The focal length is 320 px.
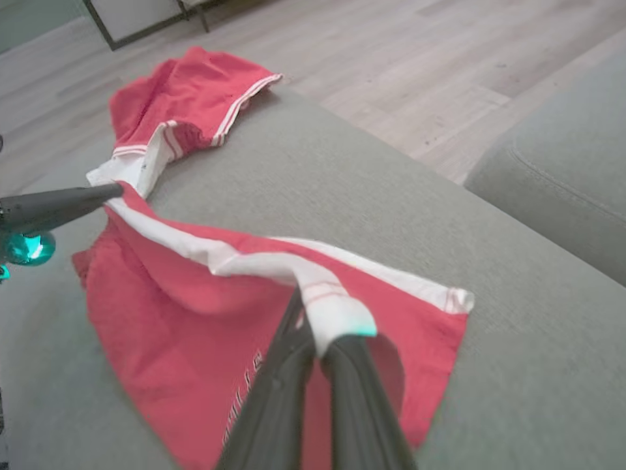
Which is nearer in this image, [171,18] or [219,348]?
[219,348]

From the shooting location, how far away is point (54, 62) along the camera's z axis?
2057 mm

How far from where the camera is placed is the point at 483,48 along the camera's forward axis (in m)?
1.275

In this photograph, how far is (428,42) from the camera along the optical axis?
1377 mm

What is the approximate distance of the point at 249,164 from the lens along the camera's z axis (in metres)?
0.402

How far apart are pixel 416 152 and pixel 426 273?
2.513ft

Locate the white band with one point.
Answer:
[334,306]

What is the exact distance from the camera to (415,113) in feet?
3.555

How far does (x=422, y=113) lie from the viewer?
1.072 metres

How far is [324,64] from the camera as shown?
4.579ft

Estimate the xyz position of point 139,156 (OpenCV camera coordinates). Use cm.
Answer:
(-23.5, -10.6, 44.3)

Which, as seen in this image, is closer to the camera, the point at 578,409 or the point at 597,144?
the point at 578,409

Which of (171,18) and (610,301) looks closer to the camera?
(610,301)

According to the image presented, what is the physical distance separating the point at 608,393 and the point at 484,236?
146mm

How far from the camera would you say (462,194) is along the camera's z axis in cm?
33.5

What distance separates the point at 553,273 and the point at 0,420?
0.513m

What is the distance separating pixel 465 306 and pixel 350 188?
171 millimetres

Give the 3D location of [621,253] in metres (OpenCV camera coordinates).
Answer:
(0.326, 0.019, 0.327)
